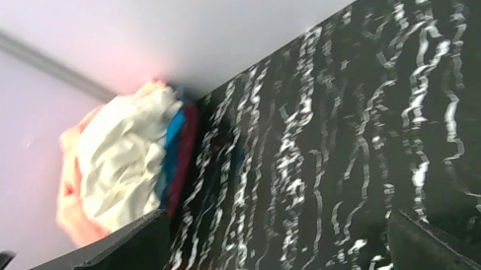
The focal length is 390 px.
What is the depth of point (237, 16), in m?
0.70
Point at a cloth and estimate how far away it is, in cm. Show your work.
Pixel: (120, 146)
Opposite edges: (77, 144), (162, 162)
Span in the image = sqrt((162 - 77)**2 + (162 - 144)**2) = 87 px
Physical span ~ 16.1 cm
Distance = focal length * physical span / span in the image = 390 * 16.1 / 87 = 72.2 cm
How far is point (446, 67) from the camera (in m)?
0.43
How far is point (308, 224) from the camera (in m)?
0.50
